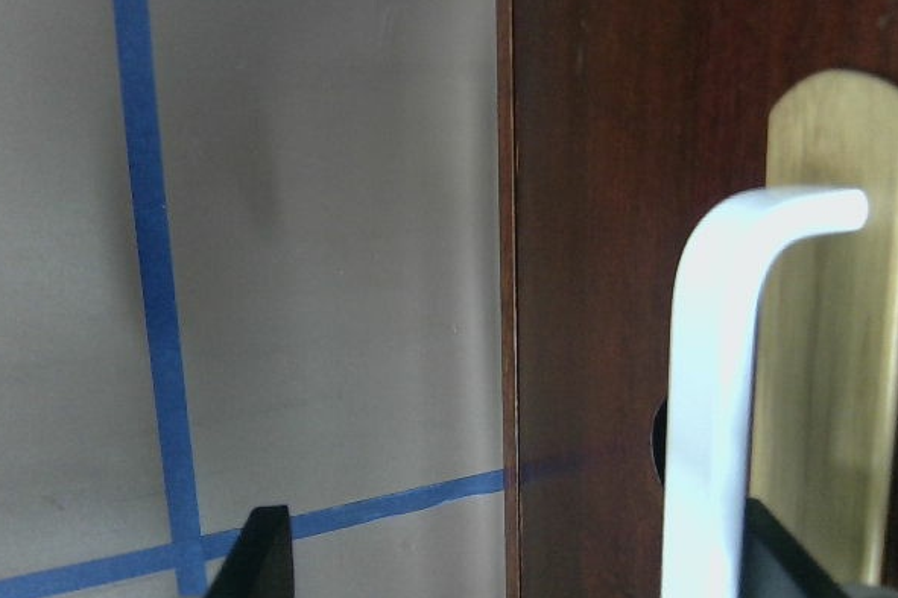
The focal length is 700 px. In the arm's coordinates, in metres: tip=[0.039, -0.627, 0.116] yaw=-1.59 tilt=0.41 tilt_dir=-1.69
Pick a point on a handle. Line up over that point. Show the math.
Handle: pixel (737, 240)
Going straight down, the gripper lands at: (358, 375)
Gap right in the picture ≈ 0.024 m
Gap up in the picture ≈ 0.065 m
Picture right, in the arm's axes = (cos(yaw), sin(yaw)) = (cos(-1.59), sin(-1.59)) = (-0.019, -1.000)
Picture up, in the arm's axes = (-sin(yaw), cos(yaw)) = (1.000, -0.019)
Move = gap right * picture right + gap up * picture up = 0.024 * (-0.019, -1.000) + 0.065 * (1.000, -0.019) = (0.065, -0.025) m
Goal = tip + move = (0.039, -0.627) + (0.065, -0.025) = (0.104, -0.652) m
Distance to move = sqrt(0.065^2 + (-0.025)^2) = 0.070 m
Lined up before the move (within 0.02 m)? 0.070 >= 0.02, so no
